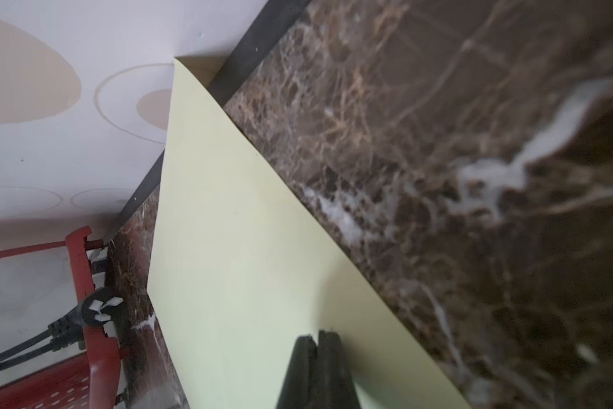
left or right the paper at <252, 279>: Left.
estimated depth of the paper at <252, 279>: 126 mm.
